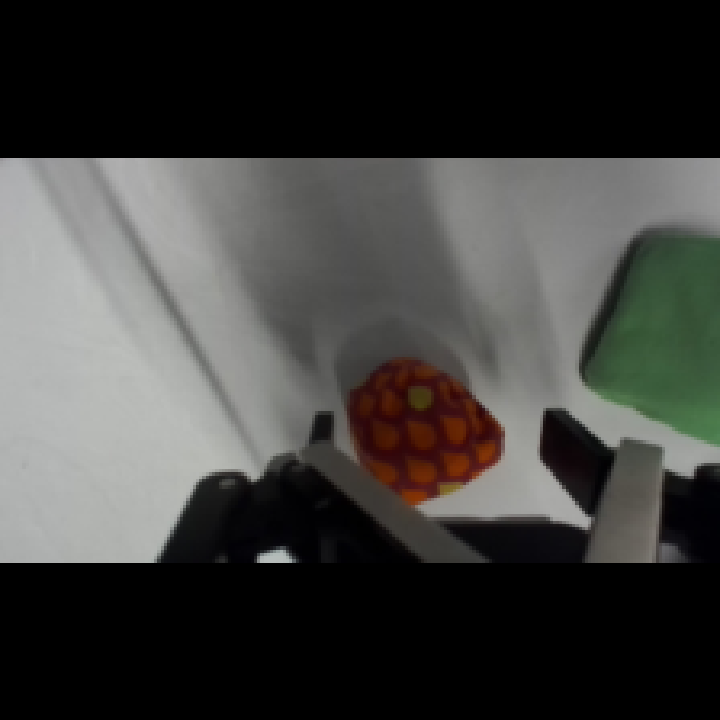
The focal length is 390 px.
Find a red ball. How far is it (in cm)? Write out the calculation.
Position in the image: (422, 429)
Edges: (367, 379), (470, 481)
Apparent size = √((470 − 367)² + (481 − 379)²) = 145 px
True size ≈ 6.0 cm
Distance = focal length × true size ÷ apparent size = 390 × 6.0 ÷ 145 = 16.1 cm
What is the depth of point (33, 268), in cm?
18.6
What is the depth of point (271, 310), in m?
0.191
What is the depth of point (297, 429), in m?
0.209
